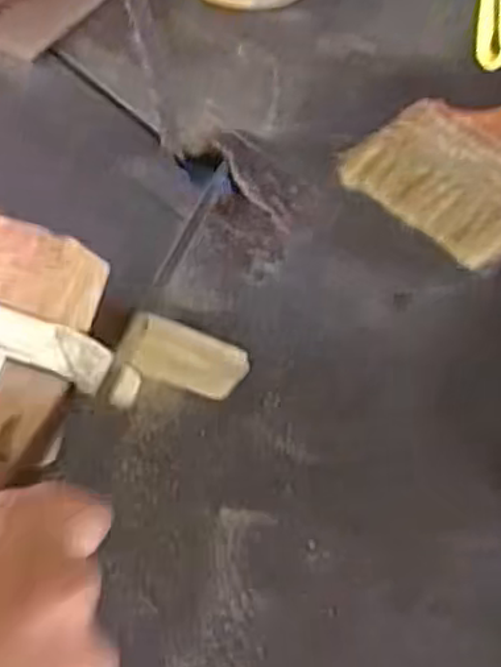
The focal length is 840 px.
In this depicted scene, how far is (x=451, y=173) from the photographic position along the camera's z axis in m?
0.417

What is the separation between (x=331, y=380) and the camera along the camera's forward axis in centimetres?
37.5

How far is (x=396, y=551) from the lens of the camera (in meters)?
0.333

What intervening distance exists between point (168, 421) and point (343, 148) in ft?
0.555

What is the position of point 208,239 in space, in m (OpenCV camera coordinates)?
(-0.020, -0.046, 0.411)

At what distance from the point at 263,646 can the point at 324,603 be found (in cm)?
2.8

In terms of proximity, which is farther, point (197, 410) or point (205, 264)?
point (205, 264)

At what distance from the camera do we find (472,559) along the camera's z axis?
0.330 m

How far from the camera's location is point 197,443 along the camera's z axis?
1.169ft

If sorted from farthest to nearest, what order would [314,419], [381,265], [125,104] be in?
[125,104] → [381,265] → [314,419]

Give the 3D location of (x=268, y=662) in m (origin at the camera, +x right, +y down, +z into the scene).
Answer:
(0.007, 0.121, 0.317)

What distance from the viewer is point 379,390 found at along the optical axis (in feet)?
1.221

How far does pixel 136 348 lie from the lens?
0.345 m

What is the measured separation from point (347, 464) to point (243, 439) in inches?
1.76

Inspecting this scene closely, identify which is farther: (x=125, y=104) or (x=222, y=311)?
(x=125, y=104)

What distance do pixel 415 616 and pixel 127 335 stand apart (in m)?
0.155

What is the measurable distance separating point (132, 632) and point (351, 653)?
0.267 ft

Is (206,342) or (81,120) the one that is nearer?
(206,342)

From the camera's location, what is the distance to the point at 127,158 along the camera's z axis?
450 millimetres

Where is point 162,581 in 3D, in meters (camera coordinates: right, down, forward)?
(-0.034, 0.095, 0.329)

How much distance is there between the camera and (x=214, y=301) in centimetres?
39.6

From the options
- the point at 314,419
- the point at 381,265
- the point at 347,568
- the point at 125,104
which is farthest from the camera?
the point at 125,104

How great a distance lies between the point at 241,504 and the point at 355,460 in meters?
0.051
